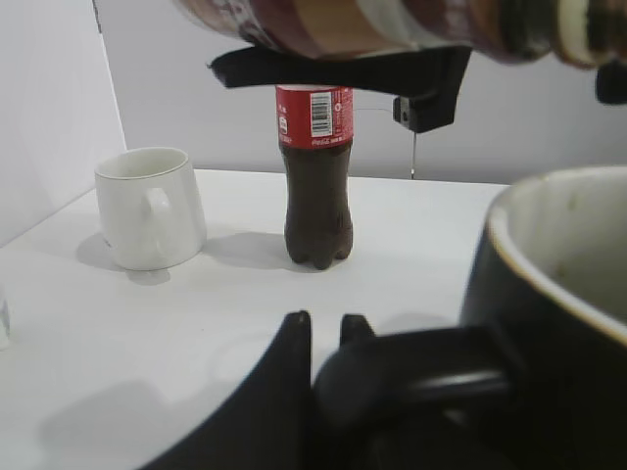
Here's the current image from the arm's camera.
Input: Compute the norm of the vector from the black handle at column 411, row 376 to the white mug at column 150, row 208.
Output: 36.7 cm
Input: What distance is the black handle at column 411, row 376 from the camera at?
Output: 6.8 cm
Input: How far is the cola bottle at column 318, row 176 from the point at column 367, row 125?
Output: 26.7 cm
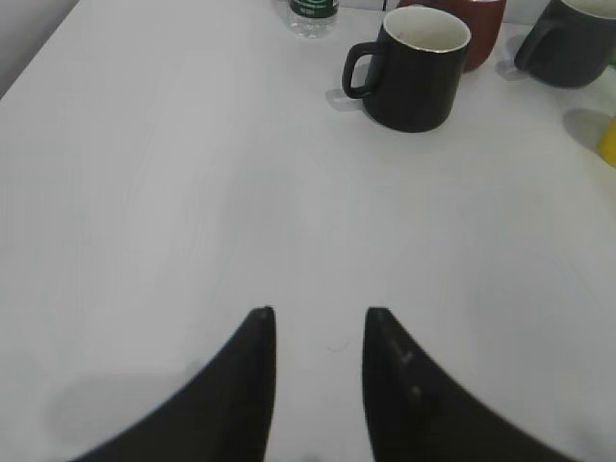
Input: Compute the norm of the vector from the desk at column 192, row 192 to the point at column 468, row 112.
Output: 29.8 cm
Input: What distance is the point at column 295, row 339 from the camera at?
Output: 31.2 cm
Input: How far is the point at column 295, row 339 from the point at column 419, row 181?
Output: 19.0 cm
